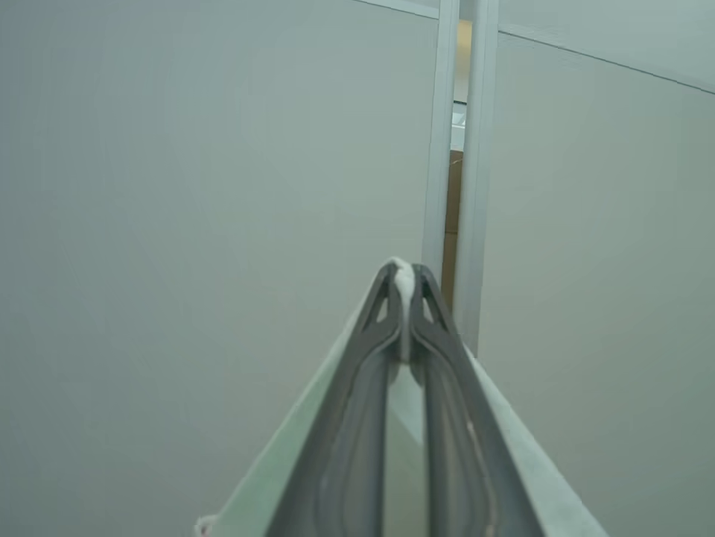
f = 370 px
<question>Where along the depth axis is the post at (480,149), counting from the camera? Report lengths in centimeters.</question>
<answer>46.0</answer>
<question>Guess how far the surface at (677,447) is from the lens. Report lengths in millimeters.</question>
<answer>508</answer>
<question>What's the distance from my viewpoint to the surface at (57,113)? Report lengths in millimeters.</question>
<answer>406</answer>
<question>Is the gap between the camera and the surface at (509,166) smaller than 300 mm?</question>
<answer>no</answer>
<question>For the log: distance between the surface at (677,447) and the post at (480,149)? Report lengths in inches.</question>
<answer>21.5</answer>
